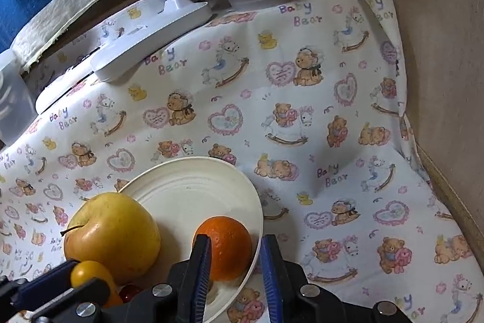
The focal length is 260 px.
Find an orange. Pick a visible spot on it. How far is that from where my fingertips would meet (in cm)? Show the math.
Where the fingertips would meet: pixel (238, 246), depth ≈ 12.9 cm
Orange: pixel (230, 237), depth ≈ 17.6 cm
Ahead = object depth - fingertip depth = 17.6 - 12.9 = 4.7 cm
Right of the fingertips ≈ -0.5 cm
Down from the fingertips ≈ 0.7 cm
Distance = sqrt(ahead^2 + right^2 + down^2) = sqrt(4.7^2 + (-0.5)^2 + 0.7^2) = 4.8 cm
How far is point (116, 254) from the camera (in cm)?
17.7
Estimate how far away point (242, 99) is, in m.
0.25
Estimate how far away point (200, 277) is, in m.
0.09
